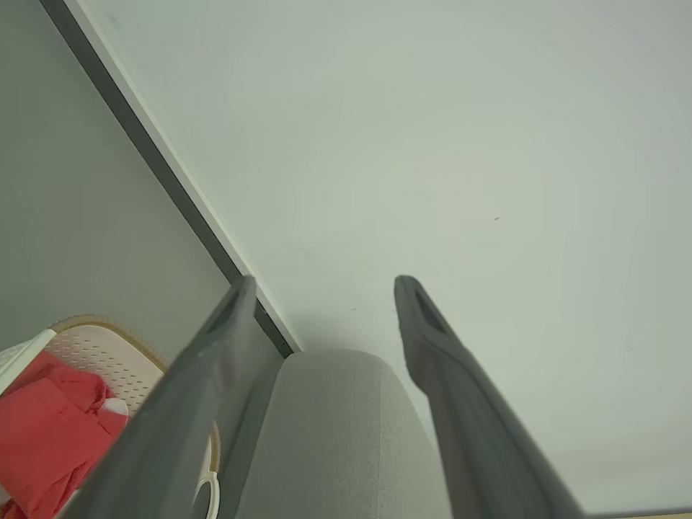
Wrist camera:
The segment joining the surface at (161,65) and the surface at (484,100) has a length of 49.2 centimetres.
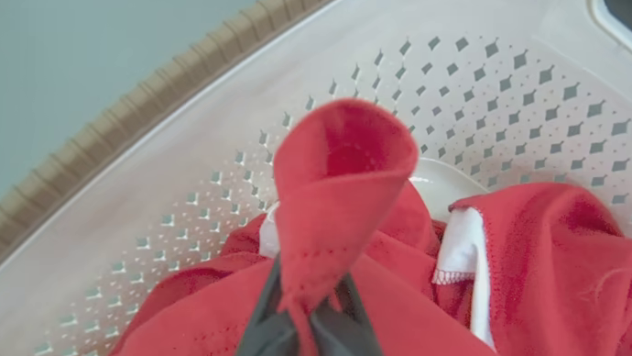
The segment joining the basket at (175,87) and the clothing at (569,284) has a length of 15.6 centimetres.
